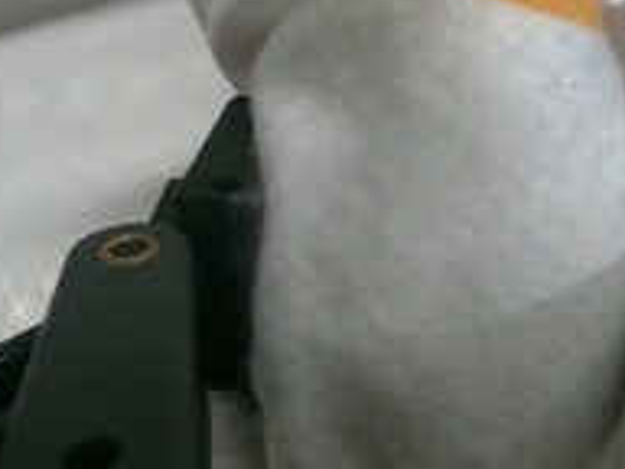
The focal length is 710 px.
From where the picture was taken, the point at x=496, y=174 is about 6.8 cm away.
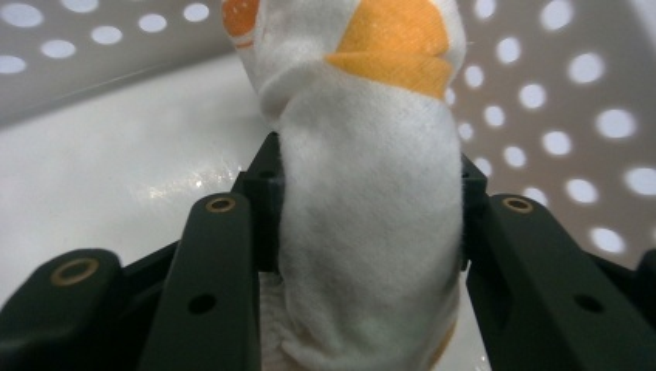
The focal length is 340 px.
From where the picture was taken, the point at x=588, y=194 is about 9.1 cm away.
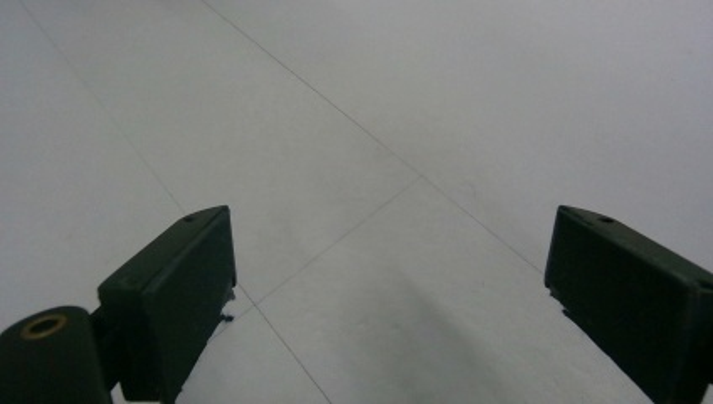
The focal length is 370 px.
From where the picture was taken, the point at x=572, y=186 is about 17.6 cm away.
